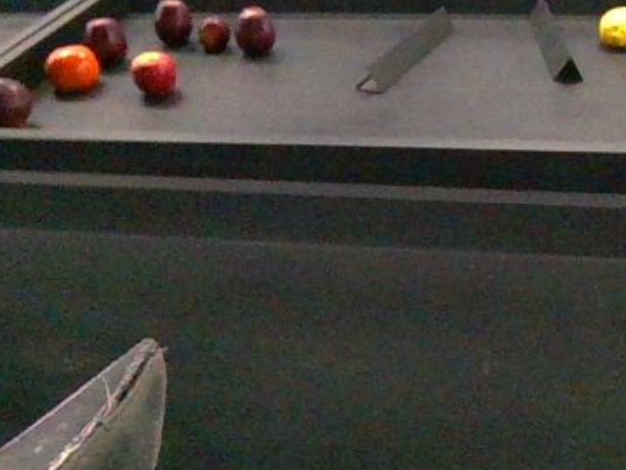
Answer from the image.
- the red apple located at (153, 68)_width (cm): 7
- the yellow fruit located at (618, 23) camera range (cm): 126
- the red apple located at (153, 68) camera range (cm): 111
